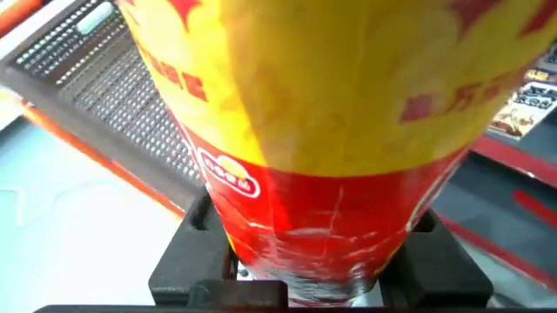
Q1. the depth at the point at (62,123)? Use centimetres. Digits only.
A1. 40.9

